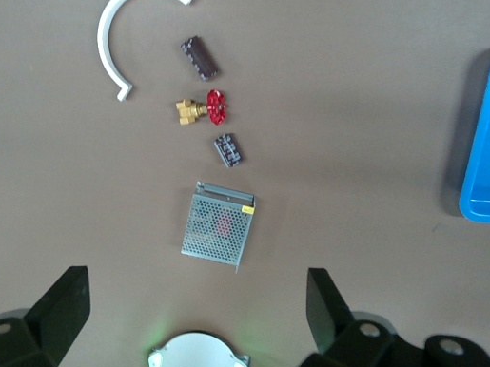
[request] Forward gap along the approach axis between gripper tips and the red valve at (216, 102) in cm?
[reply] The forward offset of the red valve at (216, 102) from the gripper's fingertips along the gripper's pointing direction is 38 centimeters.
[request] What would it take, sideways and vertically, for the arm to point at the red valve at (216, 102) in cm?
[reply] Getting the TCP in line with the red valve at (216, 102) takes 0 centimeters to the right and 10 centimeters up.
